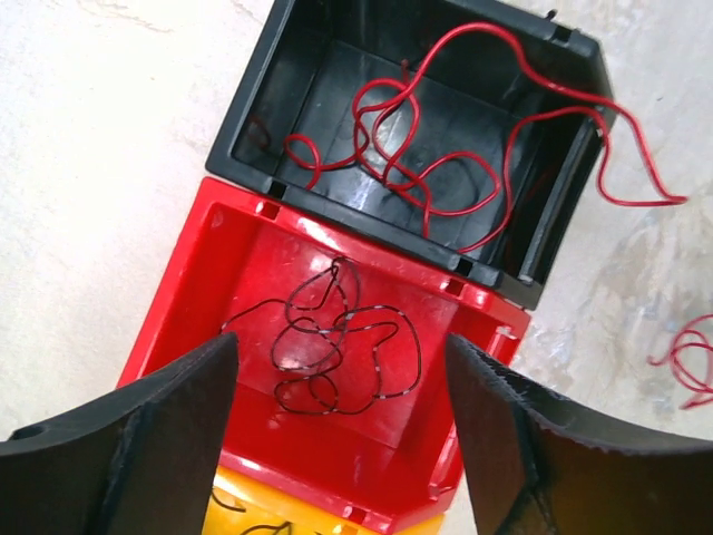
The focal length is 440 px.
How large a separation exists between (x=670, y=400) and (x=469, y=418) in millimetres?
230

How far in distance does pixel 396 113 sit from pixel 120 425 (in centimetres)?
23.4

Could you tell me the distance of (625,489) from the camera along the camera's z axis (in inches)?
2.01

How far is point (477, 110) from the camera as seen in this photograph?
0.867ft

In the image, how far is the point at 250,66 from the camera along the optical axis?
190 mm

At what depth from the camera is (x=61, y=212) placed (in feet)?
0.891

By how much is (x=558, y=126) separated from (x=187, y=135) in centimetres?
22.2

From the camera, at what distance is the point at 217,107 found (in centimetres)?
26.9

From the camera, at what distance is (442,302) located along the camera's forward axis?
0.267m

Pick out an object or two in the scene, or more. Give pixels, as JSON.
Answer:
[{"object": "red cable", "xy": [435, 167]}, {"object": "curly dark cable", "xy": [335, 340]}]

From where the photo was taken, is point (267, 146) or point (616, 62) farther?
point (616, 62)

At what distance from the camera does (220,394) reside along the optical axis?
5.07 inches

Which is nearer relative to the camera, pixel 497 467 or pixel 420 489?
pixel 497 467

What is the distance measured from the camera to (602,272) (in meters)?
0.269

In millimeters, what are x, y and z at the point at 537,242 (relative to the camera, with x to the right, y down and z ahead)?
(90, -15, 225)

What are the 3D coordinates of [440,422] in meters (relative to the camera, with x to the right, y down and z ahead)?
(0.043, 0.085, 0.242)

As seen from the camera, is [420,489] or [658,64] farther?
[658,64]
